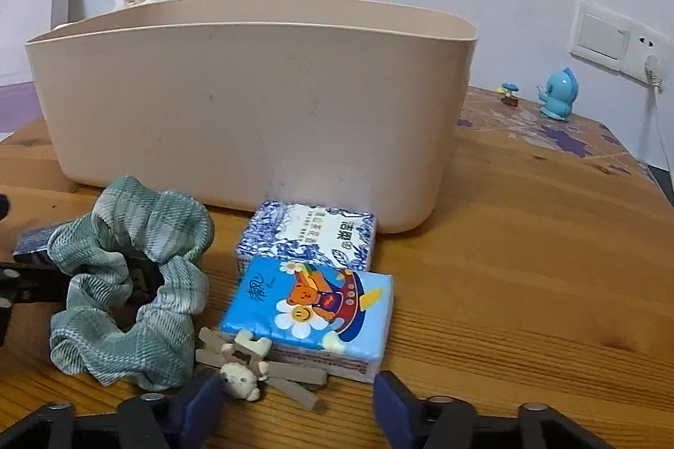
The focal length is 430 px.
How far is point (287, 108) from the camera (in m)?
0.195
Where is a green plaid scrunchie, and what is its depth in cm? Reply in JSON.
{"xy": [134, 280], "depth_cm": 18.1}
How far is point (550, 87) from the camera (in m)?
0.448
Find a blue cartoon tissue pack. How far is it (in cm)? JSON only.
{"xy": [313, 314], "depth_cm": 17.1}
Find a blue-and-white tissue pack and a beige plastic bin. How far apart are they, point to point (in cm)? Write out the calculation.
Blue-and-white tissue pack: at (307, 231), depth ≈ 21.2 cm
Beige plastic bin: at (256, 107), depth ≈ 19.9 cm
Difference across the image ≈ 6.6 cm
Depth difference = 21.2 − 19.9 = 1.3 cm
Distance = √(difference across the image² + depth difference²) = √(6.6² + 1.3²) = 6.7 cm
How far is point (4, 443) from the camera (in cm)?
6.7
